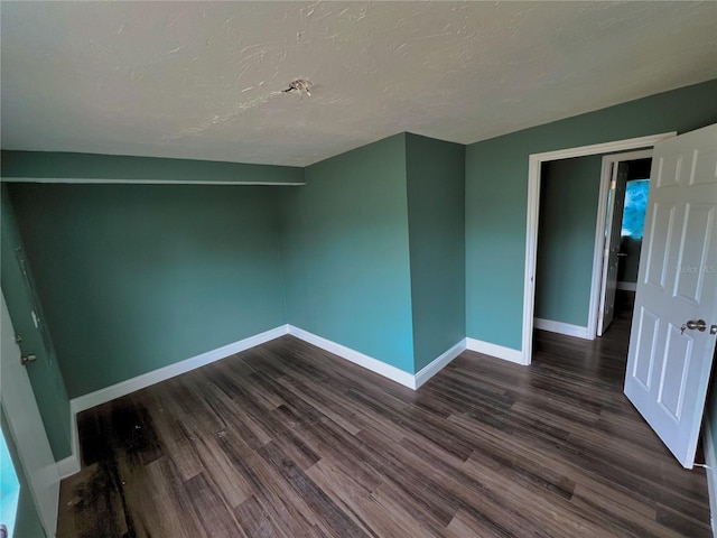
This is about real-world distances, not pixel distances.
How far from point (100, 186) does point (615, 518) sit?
4.48m

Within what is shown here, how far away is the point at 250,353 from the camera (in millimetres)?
3762

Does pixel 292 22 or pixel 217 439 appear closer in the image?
pixel 292 22

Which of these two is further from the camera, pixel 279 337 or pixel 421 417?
pixel 279 337

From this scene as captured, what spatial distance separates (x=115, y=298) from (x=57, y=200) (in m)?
0.98

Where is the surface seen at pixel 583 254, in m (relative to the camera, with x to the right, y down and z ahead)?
(2.69, -0.17, 3.53)

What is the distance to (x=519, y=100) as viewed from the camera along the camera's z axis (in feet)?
6.08

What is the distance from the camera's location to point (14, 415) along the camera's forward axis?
4.44 ft

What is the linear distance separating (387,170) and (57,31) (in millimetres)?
2049

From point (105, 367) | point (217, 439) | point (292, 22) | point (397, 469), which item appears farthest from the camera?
point (105, 367)

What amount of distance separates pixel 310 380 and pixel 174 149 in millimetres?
2454

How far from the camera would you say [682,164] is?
1.83m

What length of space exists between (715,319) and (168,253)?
4313 mm

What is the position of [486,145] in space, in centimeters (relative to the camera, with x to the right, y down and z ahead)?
(129, -124, 296)

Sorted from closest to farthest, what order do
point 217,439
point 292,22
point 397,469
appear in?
point 292,22 → point 397,469 → point 217,439

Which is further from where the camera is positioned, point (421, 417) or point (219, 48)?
point (421, 417)

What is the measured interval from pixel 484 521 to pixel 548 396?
4.64 feet

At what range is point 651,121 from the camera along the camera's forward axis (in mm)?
2041

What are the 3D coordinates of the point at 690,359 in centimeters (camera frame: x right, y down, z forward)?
(197, 53, 174)

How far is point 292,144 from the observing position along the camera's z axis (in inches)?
97.6

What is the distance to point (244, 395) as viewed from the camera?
2.90 m

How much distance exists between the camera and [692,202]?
175 centimetres

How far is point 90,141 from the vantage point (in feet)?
6.59
